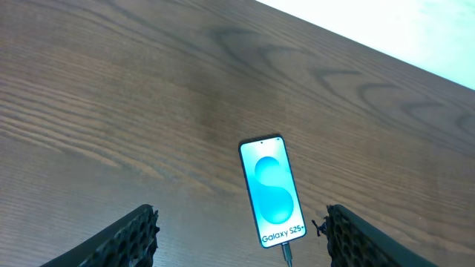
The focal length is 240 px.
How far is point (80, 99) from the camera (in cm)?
33.7
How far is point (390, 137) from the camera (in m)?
0.449
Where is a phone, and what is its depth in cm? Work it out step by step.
Pixel: (277, 213)
Opposite edges: (259, 137), (284, 242)
Size in pixels = √((284 − 259)² + (242 − 137)²) = 108 px
Real size ≈ 16.0 cm
Distance from the camera = focal length × real size ÷ size in pixels = 240 × 16.0 ÷ 108 = 35.6 cm
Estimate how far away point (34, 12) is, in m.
0.348
